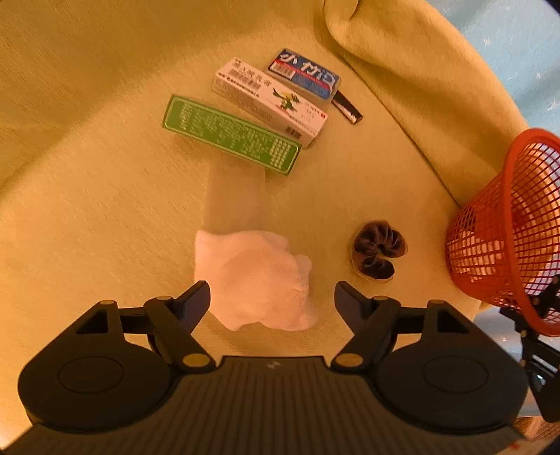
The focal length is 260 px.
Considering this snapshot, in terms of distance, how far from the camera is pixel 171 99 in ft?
0.576

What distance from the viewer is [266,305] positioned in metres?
0.182

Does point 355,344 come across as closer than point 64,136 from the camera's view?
Yes

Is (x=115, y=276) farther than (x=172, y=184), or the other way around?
(x=172, y=184)

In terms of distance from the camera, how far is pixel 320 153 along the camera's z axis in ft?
0.893

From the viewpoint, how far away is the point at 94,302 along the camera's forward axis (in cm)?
17.2

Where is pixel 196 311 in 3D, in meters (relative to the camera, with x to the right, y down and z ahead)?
(-0.036, 0.040, 0.113)

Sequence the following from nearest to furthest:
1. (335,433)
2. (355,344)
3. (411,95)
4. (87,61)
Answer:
(335,433)
(355,344)
(87,61)
(411,95)

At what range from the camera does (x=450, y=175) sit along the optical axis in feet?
1.045

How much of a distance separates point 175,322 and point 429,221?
33.0 centimetres

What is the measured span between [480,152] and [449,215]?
0.105 m

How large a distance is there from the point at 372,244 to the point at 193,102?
7.80 inches

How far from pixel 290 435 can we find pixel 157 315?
6.3 centimetres

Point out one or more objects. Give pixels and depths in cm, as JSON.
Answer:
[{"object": "green box", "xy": [231, 135], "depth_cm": 19.0}, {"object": "dark scrunchie", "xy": [378, 249], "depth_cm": 23.9}, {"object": "white cloth", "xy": [252, 277], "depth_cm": 18.0}]

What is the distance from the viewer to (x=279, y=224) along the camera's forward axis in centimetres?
24.0

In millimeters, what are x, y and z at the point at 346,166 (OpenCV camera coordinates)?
(77, -63, 280)

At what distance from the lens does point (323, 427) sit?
0.130 ft

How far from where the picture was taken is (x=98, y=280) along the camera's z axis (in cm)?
17.7
